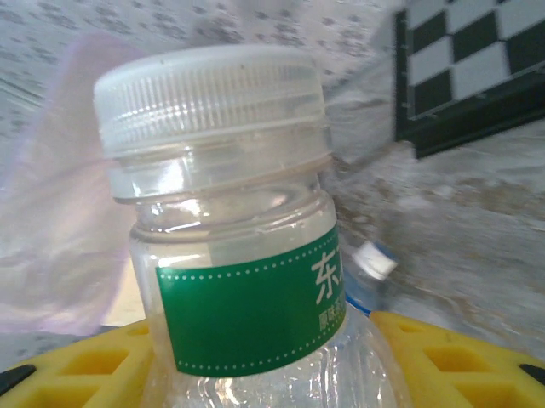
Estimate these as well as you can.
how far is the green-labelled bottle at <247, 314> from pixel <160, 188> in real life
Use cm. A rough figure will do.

~3 cm.

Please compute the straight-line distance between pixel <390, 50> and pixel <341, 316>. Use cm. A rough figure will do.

~46 cm.

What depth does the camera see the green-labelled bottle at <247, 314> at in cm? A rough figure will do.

~6 cm.

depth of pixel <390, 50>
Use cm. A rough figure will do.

~44 cm.

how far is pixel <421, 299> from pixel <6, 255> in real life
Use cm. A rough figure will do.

~31 cm.

